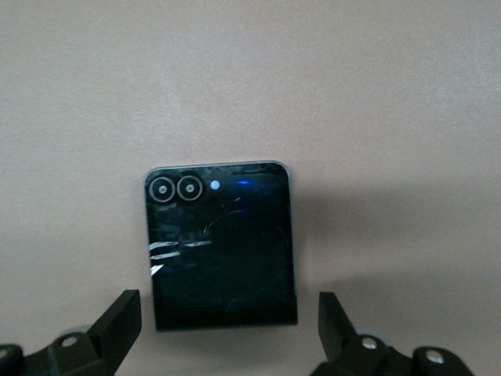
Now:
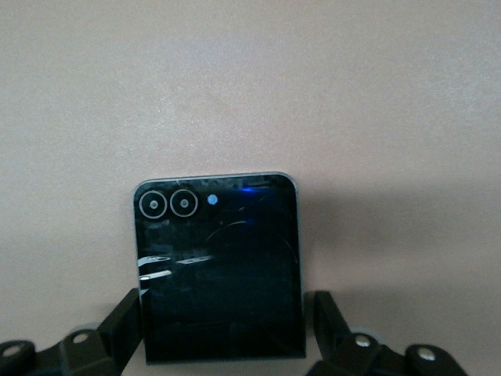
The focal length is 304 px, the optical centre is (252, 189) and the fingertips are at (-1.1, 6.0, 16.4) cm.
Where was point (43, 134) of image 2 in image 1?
[60, 126]
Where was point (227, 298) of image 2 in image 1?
[229, 274]
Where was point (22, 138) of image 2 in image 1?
[40, 130]
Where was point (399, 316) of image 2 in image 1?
[385, 300]
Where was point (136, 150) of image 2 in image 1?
[145, 141]
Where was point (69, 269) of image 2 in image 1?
[84, 249]
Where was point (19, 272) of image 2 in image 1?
[38, 252]
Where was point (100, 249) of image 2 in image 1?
[113, 231]
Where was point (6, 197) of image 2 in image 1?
[26, 184]
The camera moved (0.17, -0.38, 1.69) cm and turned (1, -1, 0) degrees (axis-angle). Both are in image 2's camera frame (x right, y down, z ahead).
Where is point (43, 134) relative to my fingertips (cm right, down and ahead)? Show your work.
In image 1: (60, 126)
Lens distortion: small
Without the rotation = (60, 126) rotated by (-1, 1, 0) degrees = (68, 132)
Parallax in x = 68 - 43 = 25 px
Pixels from centre = 68 - 252 = -184 px
Depth = (focal length * move right - pixels from centre * move ahead) / parallax = (304 * 0.17 - (-184) * 1.69) / 25 = (51.68 - (-310.96)) / 25 = 362.64 / 25 = 14.5 cm
Right of the camera ≈ -10.1 cm
Down from the camera ≈ -2.7 cm
From the fingertips = (right, down, depth) - fingertips = (-10.1, -2.7, 14.5) - (-1.1, 6.0, 16.4) = (-9.0, -8.7, -1.9) cm
Would the fingertips close on that exact spot? no
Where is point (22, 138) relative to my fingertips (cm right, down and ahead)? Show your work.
In image 1: (40, 130)
Lens distortion: small
Without the rotation = (40, 130) rotated by (-1, 1, 0) degrees = (48, 136)
Parallax in x = 48 - 22 = 26 px
Pixels from centre = 48 - 252 = -204 px
Depth = (focal length * move right - pixels from centre * move ahead) / parallax = (304 * 0.17 - (-204) * 1.69) / 26 = (51.68 - (-344.76)) / 26 = 396.44 / 26 = 15.2 cm
Right of the camera = (x - centre x) * depth / focal length = (22 - 252) * 15.2 / 304 = -11.5 cm
Down from the camera = (y - centre y) * depth / focal length = (138 - 189) * 15.2 / 304 = -2.5 cm
From the fingertips = (right, down, depth) - fingertips = (-11.5, -2.5, 15.2) - (-1.1, 6.0, 16.4) = (-10.4, -8.5, -1.2) cm
Would the fingertips close on that exact spot? no
